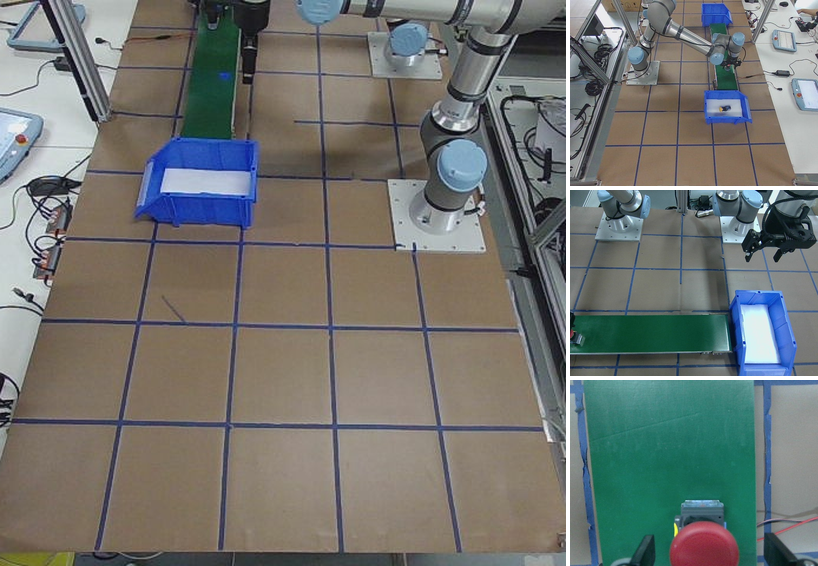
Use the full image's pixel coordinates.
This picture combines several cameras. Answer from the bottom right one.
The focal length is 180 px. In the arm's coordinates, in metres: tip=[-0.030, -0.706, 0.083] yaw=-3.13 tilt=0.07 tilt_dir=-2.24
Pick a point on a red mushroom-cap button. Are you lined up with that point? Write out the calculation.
Red mushroom-cap button: pixel (703, 544)
Where the gripper would land: (708, 538)
Error right in the picture ≈ -0.006 m
Error up in the picture ≈ 0.007 m (measured in the arm's xy plane; from this camera angle, the point appears below the landing spot)
Picture right, in the arm's axes = (cos(yaw), sin(yaw)) = (cos(-3.13), sin(-3.13)) = (-1.000, -0.012)
Picture up, in the arm's axes = (-sin(yaw), cos(yaw)) = (0.012, -1.000)
Move = error right × picture right + error up × picture up = -0.006 × (-1.000, -0.012) + 0.007 × (0.012, -1.000) = (0.006, -0.007) m
Goal = tip + move = (-0.030, -0.706) + (0.006, -0.007) = (-0.024, -0.713) m
Length of the move = √(0.006² + (-0.007)²) = 0.009 m
Lined up (within 0.02 m)? 0.009 < 0.02, so yes
